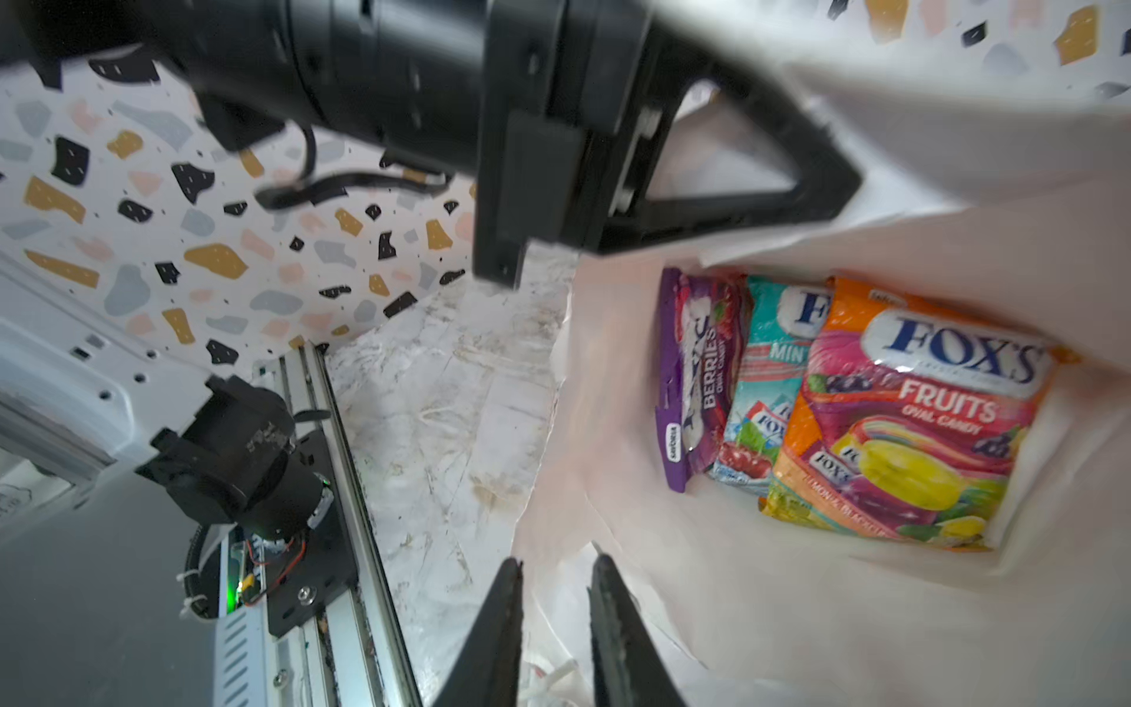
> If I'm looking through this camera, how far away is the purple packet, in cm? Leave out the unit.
24.8
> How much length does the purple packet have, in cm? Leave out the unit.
12.6
